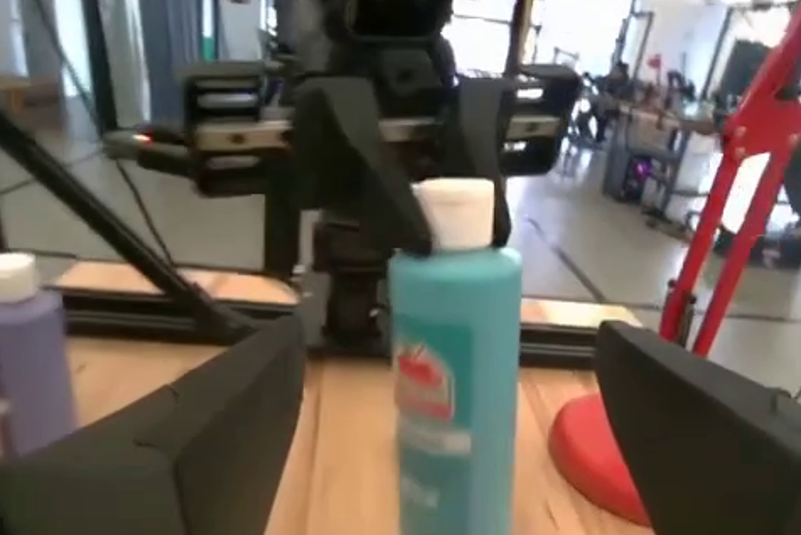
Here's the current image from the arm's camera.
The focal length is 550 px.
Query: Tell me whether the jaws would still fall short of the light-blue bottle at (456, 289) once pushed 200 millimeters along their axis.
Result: No.
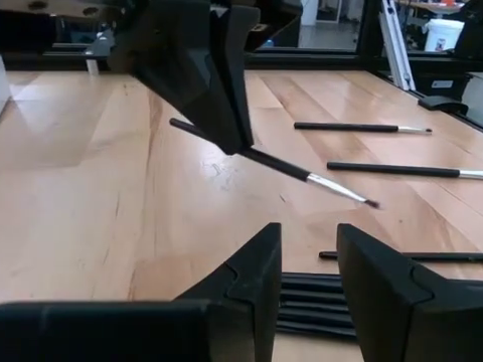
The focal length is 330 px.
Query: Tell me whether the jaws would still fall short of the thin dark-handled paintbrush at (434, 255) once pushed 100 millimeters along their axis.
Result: No.
